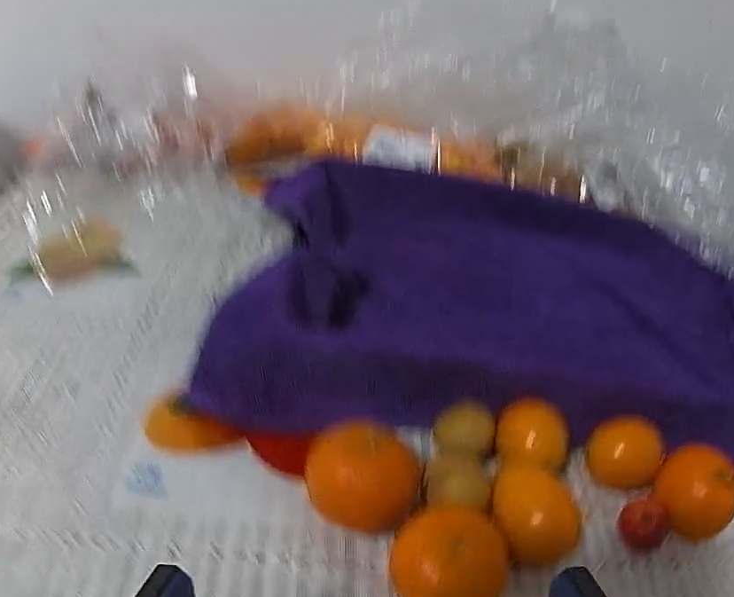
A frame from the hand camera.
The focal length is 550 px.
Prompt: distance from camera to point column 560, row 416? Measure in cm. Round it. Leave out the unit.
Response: 22

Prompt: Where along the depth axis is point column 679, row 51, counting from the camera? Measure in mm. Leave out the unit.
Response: 481

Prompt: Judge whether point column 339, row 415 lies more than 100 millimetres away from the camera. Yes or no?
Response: yes

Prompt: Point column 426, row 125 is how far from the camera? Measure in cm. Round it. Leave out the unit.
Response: 46

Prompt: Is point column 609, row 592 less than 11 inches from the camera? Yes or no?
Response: yes

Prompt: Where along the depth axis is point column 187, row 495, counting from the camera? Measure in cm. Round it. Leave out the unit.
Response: 19

